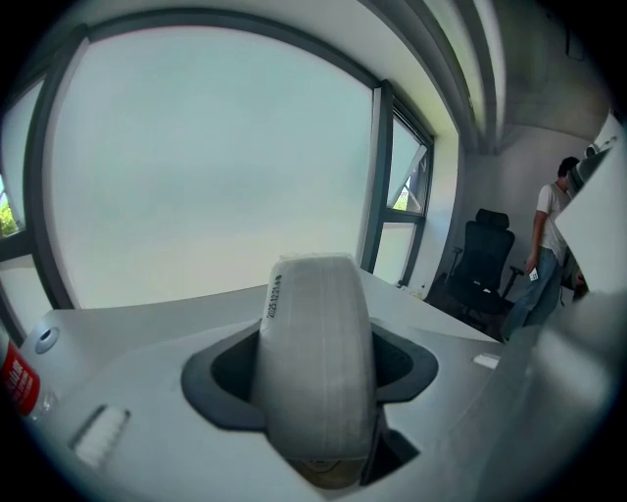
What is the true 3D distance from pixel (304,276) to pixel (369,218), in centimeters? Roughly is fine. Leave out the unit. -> 87
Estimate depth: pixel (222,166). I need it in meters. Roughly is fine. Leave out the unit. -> 0.44
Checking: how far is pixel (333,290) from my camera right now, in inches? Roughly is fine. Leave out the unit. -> 3
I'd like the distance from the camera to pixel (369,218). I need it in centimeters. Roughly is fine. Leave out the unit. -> 86
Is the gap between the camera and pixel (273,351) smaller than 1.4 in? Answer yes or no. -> No
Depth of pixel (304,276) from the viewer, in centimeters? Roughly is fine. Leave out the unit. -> 9
